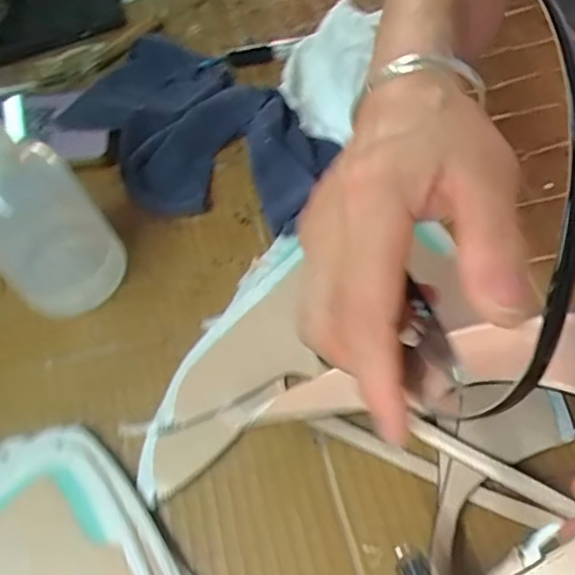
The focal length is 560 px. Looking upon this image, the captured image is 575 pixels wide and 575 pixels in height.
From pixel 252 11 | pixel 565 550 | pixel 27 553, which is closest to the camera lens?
pixel 565 550

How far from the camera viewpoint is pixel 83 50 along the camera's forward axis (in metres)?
0.47

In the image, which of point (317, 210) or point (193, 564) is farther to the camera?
point (193, 564)

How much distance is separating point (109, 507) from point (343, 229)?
0.595 ft

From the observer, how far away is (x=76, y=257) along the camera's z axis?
331mm

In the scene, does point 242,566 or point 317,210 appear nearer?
point 317,210

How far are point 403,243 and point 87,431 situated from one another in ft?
0.67

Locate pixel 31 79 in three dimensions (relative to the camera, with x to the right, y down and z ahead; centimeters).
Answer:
(-20.5, -16.7, 45.3)

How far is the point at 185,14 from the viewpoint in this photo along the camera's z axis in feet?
1.58

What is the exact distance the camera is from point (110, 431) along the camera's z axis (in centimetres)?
29.7

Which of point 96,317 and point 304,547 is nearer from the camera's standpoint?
point 304,547

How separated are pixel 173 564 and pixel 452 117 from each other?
0.23 m

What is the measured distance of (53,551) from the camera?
0.26 m

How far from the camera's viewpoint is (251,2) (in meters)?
0.49

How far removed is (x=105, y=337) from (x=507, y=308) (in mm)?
241

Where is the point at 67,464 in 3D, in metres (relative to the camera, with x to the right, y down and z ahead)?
(-0.110, 0.089, 0.283)

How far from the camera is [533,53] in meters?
0.43

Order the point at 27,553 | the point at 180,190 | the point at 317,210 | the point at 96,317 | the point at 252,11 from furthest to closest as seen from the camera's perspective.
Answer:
1. the point at 252,11
2. the point at 180,190
3. the point at 96,317
4. the point at 27,553
5. the point at 317,210

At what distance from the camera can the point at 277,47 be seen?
17.26 inches

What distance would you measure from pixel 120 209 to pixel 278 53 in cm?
17.6

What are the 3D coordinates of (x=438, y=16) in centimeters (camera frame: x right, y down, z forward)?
(7.0, -12.6, 26.3)

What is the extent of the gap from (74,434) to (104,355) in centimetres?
5.0

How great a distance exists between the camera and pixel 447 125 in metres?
0.20
